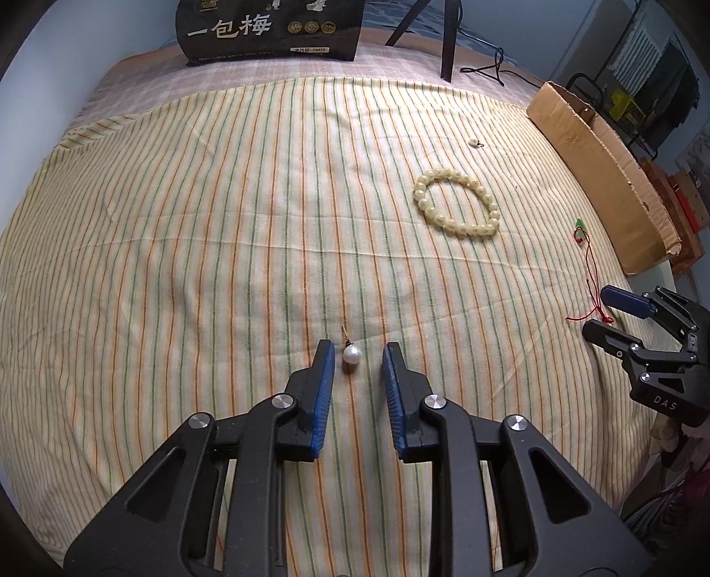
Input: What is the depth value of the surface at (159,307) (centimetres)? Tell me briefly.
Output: The surface at (159,307) appears at a camera distance of 11.7 centimetres.
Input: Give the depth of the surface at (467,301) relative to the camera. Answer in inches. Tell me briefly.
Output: Relative to the camera, the surface at (467,301) sits at a depth of 5.7 inches.
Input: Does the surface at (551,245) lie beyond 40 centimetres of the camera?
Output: No
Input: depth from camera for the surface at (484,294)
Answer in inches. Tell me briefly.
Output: From the lens, the surface at (484,294) is about 5.8 inches away.
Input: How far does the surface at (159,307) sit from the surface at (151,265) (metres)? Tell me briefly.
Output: The distance from the surface at (151,265) to the surface at (159,307) is 0.026 metres.
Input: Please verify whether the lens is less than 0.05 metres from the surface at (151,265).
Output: No
